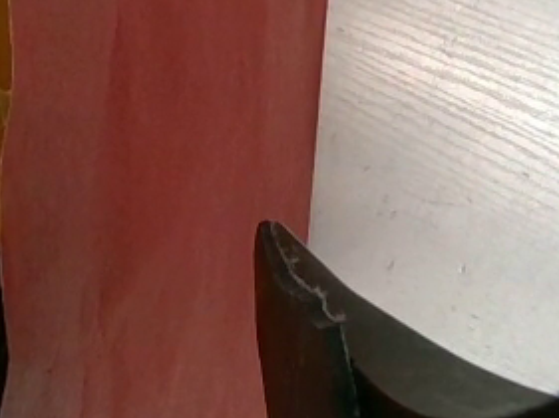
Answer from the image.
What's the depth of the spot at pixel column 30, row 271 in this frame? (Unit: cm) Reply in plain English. From where the picture was taken, the spot at pixel column 30, row 271 is about 11 cm away.
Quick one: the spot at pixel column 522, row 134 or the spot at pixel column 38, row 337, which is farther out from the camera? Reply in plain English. Between the spot at pixel column 38, row 337 and the spot at pixel column 522, row 134, the one lying at greater depth is the spot at pixel column 522, row 134.
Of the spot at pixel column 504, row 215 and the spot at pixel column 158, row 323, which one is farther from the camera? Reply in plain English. Of the spot at pixel column 158, row 323 and the spot at pixel column 504, row 215, the one sitting further away is the spot at pixel column 504, row 215.
